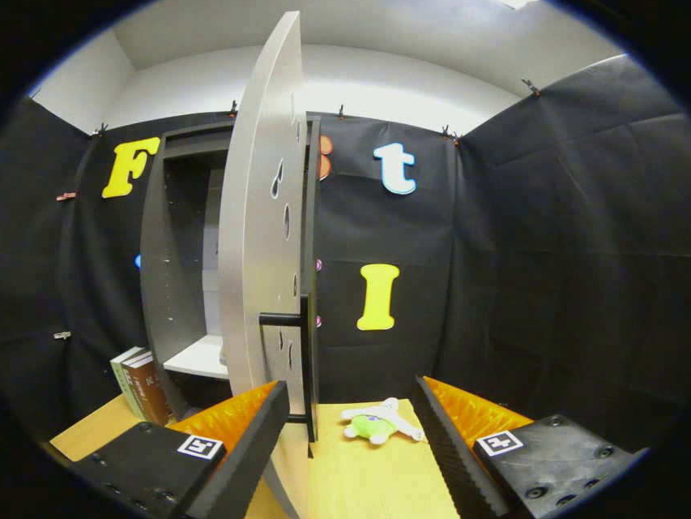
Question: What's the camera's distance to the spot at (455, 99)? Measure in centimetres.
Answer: 107.1

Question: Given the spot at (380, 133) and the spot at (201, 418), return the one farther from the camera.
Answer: spot at (380, 133)

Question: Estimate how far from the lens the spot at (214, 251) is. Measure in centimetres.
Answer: 73.1

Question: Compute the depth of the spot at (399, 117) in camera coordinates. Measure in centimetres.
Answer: 101.2

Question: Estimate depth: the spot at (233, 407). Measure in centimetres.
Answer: 10.5

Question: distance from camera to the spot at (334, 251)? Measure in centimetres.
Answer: 92.3

